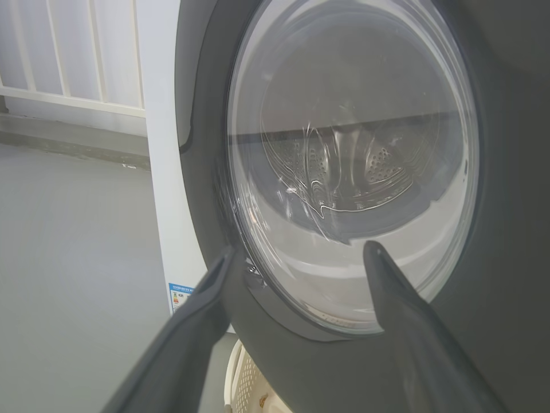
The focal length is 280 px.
Between the spot at (70, 69) and the spot at (8, 242), the one lying at greater depth is the spot at (70, 69).
In this image, the depth of the spot at (124, 147) is roughly 141 centimeters.
The estimated depth of the spot at (57, 40) from the camera is 128 centimeters.
In camera coordinates, the spot at (93, 339) has a depth of 60 centimeters.
A string stretched from the spot at (8, 242) to the spot at (25, 37) would measure 98 centimeters.
From the look of it, the spot at (133, 120) is 149 centimeters from the camera.
The estimated depth of the spot at (25, 37) from the camera is 130 centimeters.
distance from the spot at (57, 40) to the spot at (124, 147) is roughly 49 centimeters
